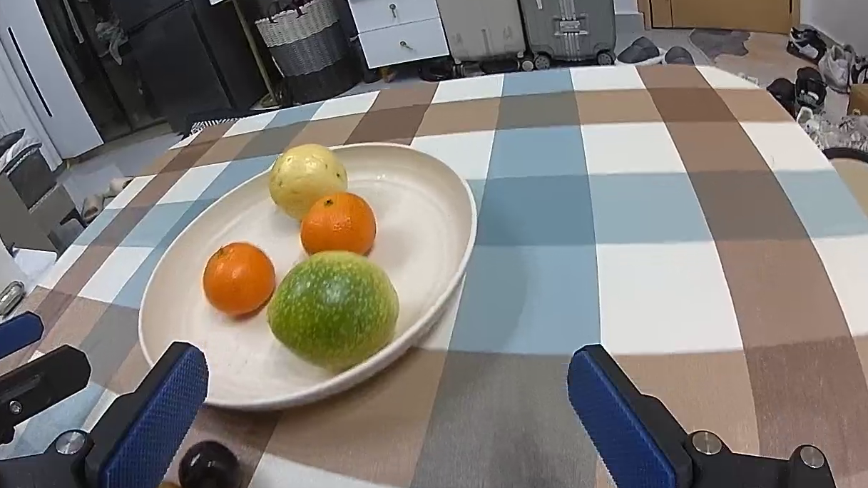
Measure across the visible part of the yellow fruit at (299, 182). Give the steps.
Actual span ≈ 5.1 cm
Endpoints: (272, 199), (338, 158)
Apparent span = sqrt((338 - 272)^2 + (199 - 158)^2) = 78 px
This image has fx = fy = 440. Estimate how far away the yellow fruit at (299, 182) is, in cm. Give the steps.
Distance = focal length * actual span / apparent span = 440 * 5.1 / 78 = 28.8 cm
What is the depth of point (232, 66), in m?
2.01
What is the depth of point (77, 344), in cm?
27.3
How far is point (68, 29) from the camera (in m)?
2.12
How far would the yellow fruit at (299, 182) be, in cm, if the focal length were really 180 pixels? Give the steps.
Distance = focal length * actual span / apparent span = 180 * 5.1 / 78 = 11.8 cm
